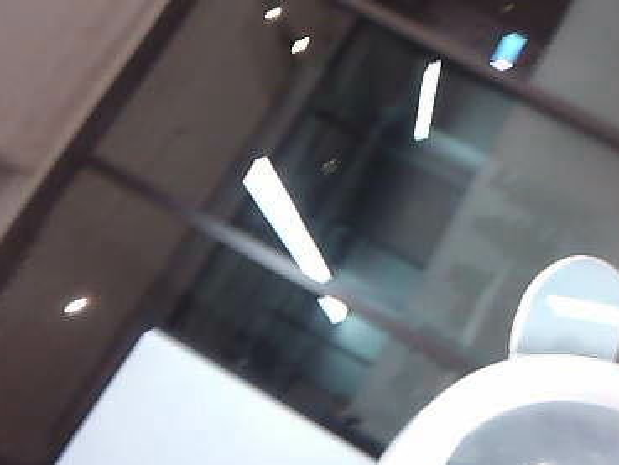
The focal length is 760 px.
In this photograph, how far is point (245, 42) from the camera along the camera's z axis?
121.18 inches

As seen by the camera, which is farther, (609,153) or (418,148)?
(418,148)

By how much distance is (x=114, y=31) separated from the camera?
2.581 metres

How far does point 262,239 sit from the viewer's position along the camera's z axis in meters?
3.092

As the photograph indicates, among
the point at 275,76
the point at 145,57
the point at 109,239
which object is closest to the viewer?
the point at 145,57

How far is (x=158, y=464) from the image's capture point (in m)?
1.399

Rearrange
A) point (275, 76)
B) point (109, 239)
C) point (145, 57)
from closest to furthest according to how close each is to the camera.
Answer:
point (145, 57)
point (109, 239)
point (275, 76)

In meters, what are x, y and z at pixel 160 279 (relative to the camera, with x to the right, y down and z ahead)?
(-0.600, 0.190, 3.212)

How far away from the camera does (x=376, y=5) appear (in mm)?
3071

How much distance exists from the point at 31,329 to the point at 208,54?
118.1 cm

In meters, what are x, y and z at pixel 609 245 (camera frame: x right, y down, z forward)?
(1.110, 0.051, 2.723)

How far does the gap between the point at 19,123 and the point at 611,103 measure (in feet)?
6.781

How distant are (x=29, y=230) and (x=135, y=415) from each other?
143.2 centimetres

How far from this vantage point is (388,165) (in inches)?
119.45

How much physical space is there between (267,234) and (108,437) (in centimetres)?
170.9

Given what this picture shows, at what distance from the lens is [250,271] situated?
3.120 metres

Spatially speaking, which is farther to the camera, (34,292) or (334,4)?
(334,4)

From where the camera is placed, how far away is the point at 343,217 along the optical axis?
3039 millimetres

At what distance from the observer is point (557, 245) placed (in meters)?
2.762

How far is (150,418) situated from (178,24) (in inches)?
68.38

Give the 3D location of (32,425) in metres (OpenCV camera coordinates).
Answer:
(-1.002, 0.705, 2.980)

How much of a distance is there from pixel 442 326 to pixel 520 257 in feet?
1.286
